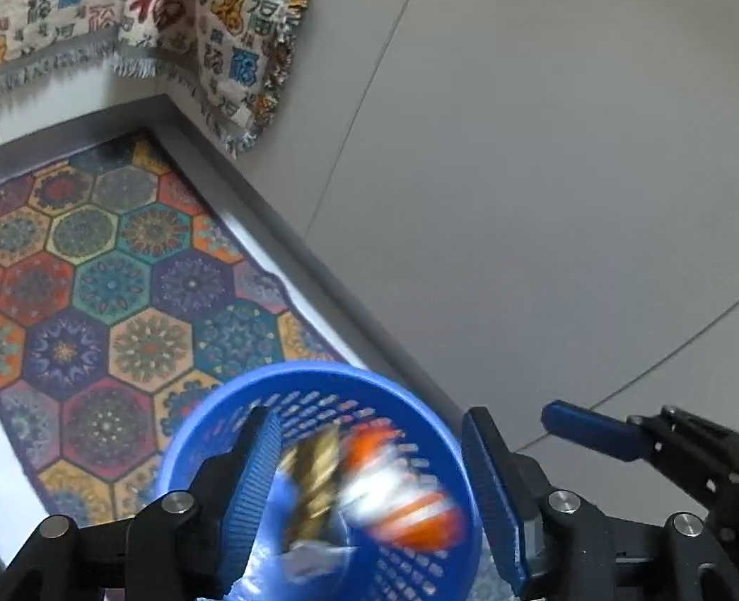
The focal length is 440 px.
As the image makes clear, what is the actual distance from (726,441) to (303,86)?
0.556 m

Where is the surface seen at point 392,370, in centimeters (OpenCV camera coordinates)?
(3.3, 10.3, 63.7)

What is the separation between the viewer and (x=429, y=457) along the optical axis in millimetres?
375

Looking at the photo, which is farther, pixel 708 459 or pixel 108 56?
pixel 108 56

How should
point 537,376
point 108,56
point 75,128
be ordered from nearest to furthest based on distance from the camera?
point 537,376 < point 108,56 < point 75,128

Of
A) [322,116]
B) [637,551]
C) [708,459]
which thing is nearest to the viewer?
[637,551]

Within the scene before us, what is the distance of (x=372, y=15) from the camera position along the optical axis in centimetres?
39.8

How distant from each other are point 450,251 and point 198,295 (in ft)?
1.297

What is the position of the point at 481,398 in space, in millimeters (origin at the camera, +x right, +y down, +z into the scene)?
(144, 125, 533)

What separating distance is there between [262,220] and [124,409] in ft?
1.214

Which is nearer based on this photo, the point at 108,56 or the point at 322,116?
the point at 322,116

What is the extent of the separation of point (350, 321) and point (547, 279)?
32.6 cm

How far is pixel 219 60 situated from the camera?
50.4 centimetres

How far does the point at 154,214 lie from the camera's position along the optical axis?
0.694 metres

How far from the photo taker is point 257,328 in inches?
25.59

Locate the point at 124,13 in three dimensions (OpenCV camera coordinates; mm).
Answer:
(-363, -427, 467)

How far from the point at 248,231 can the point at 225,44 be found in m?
0.346

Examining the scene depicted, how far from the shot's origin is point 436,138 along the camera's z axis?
42.2 centimetres

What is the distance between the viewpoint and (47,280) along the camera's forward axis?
0.545 m

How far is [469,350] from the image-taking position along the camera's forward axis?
20.40 inches

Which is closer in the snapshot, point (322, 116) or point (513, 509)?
point (513, 509)

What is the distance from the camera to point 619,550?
65 mm

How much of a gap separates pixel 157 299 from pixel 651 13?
70.1cm
